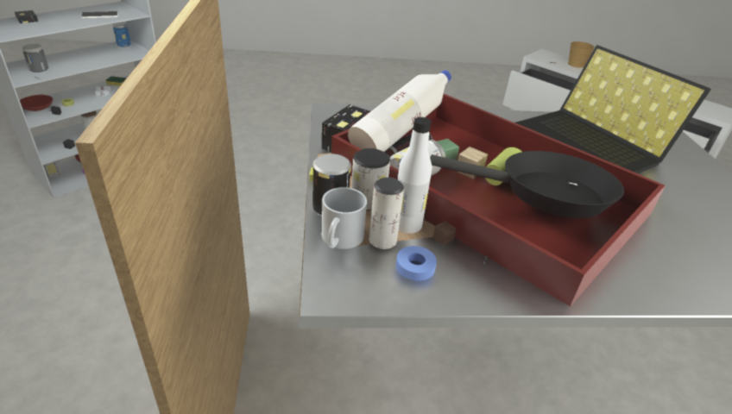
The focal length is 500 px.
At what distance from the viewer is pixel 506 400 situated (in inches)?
68.29

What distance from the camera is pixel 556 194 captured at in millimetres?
1066

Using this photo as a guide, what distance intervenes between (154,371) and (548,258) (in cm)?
69.4

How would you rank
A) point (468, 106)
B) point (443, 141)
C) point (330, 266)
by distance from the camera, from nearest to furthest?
point (330, 266), point (443, 141), point (468, 106)

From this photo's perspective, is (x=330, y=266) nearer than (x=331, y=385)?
Yes

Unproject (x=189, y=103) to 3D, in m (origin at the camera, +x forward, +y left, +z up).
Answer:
(1.017, 0.356, 0.210)

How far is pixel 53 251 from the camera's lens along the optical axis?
7.112ft

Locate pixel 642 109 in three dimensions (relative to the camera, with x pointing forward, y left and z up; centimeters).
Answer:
(131.5, -72.0, 25.3)

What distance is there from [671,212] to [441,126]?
0.58 metres

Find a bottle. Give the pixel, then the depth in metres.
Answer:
(415,178), 0.918 metres

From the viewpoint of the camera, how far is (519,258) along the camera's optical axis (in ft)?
2.96

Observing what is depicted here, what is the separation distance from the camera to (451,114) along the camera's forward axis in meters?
1.37

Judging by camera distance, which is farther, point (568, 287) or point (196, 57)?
point (196, 57)

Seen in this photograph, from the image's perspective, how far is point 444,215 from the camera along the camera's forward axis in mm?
988

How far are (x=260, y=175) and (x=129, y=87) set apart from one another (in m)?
2.04

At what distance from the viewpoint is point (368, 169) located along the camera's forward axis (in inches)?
38.77

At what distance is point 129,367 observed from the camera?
1.74m

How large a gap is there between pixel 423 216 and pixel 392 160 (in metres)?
0.16

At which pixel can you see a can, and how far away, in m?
(386,212), 0.894 m

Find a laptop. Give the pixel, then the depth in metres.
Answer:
[622, 111], 1.353 metres
